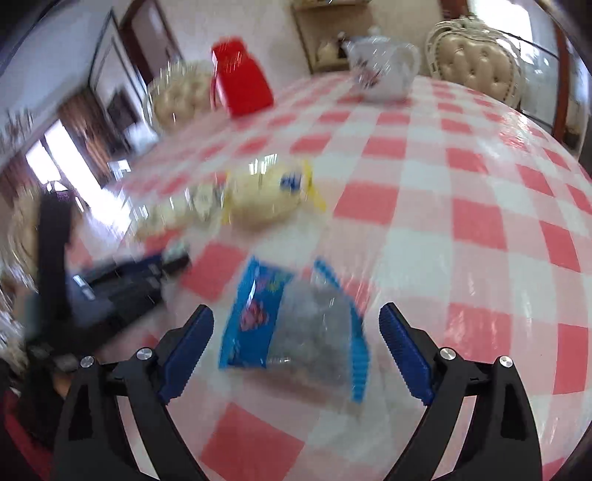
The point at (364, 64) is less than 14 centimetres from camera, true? No.
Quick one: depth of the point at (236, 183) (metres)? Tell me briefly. The point at (236, 183) has a depth from the camera of 0.203 metres.
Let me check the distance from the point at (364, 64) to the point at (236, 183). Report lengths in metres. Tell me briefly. The point at (364, 64) and the point at (236, 183) sit about 0.368 metres from each other.
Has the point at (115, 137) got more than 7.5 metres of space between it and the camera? No.
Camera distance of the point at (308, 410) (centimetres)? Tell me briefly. Seen from the camera, the point at (308, 410) lies at a depth of 10.8 centimetres.
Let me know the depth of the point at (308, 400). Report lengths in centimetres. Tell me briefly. The distance from the camera to the point at (308, 400) is 11.3 centimetres.
